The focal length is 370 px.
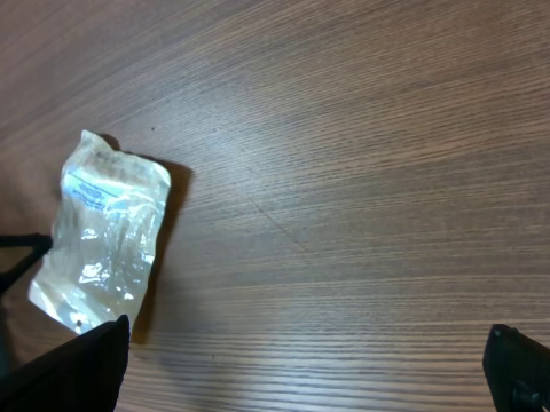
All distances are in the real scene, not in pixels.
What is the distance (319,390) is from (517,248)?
7.97 inches

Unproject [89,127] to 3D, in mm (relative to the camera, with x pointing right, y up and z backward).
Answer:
(-200, 86, -419)

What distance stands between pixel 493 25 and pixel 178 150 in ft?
0.911

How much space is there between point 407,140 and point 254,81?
0.449 ft

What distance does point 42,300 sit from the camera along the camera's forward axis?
17.73 inches

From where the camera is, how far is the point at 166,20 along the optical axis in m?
0.351

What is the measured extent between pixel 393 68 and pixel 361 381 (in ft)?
0.820

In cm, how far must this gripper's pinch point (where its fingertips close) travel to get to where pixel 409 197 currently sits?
19.9

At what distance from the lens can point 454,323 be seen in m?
0.262

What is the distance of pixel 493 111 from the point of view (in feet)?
0.765

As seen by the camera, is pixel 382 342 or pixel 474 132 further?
pixel 382 342

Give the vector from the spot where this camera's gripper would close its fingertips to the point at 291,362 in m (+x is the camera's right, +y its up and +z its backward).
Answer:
(0.008, -0.106, -0.239)

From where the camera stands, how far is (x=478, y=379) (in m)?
0.258

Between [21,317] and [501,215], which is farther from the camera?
[21,317]

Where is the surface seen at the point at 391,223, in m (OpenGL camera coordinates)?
(0.088, -0.013, -0.275)

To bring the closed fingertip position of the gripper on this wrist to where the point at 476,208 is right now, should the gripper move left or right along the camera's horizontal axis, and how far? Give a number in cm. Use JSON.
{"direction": "right", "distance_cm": 13.2}

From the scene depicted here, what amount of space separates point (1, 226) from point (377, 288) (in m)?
0.507

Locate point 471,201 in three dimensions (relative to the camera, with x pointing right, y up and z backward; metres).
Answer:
(0.137, 0.003, -0.246)

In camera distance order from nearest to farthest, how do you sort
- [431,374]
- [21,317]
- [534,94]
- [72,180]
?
[534,94]
[431,374]
[72,180]
[21,317]

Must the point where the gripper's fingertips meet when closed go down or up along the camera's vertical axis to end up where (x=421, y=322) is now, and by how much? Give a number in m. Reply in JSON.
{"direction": "down", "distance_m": 0.054}

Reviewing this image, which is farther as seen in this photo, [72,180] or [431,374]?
[72,180]

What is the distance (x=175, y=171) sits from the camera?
36.9cm

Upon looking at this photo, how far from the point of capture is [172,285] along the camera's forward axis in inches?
15.38

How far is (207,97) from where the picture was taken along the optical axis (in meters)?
0.340

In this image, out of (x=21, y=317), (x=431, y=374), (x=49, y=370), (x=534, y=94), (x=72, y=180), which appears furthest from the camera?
(x=21, y=317)

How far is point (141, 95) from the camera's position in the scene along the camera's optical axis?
378 mm

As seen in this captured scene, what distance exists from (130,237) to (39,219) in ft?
0.596
